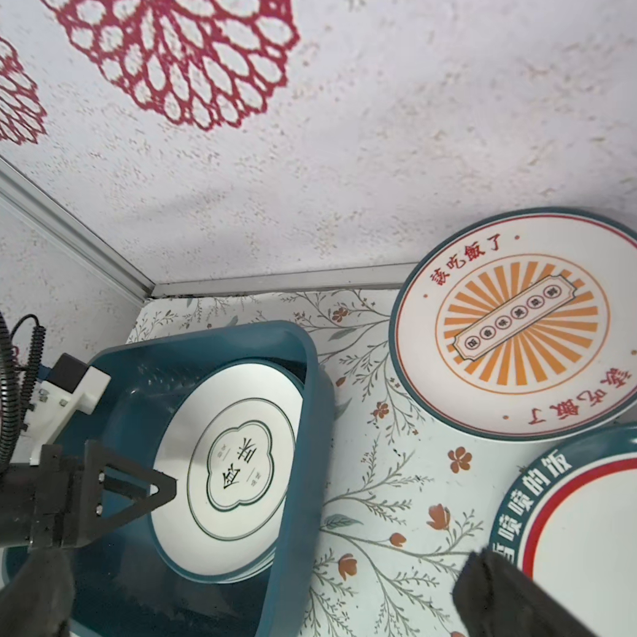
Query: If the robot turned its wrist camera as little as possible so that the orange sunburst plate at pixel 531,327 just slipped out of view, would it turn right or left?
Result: Left.
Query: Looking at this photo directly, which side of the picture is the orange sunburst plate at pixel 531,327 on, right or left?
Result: Right.
